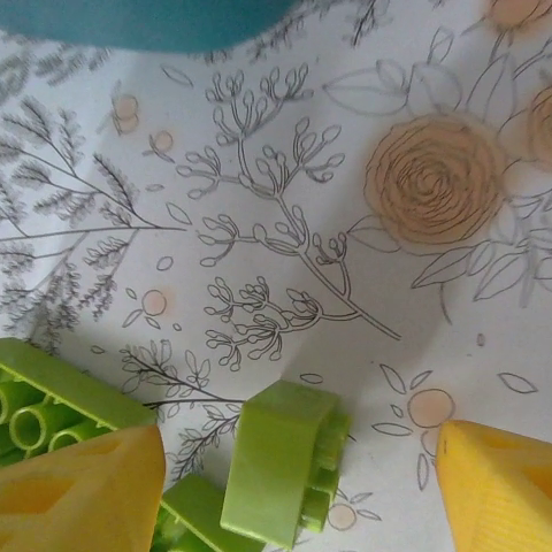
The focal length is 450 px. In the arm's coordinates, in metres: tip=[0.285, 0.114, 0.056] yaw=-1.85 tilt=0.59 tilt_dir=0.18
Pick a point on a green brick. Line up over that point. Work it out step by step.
Green brick: at (283, 460)
Spot straight below the gripper: (317, 429)
Error right in the image ≈ -0.007 m
Error up in the image ≈ -0.007 m
Image right, in the arm's axes = (cos(yaw), sin(yaw)) = (cos(-1.85), sin(-1.85)) = (-0.276, -0.961)
Image up, in the arm's axes = (-sin(yaw), cos(yaw)) = (0.961, -0.276)
Move = error right × image right + error up × image up = -0.007 × (-0.276, -0.961) + (-0.007) × (0.961, -0.276) = (-0.005, 0.009) m
New position = tip + move = (0.285, 0.114) + (-0.005, 0.009) = (0.280, 0.123) m
Distance to move = √((-0.005)² + 0.009²) = 0.010 m
Lined up before moving (within 0.02 m)? 0.010 < 0.02, so yes
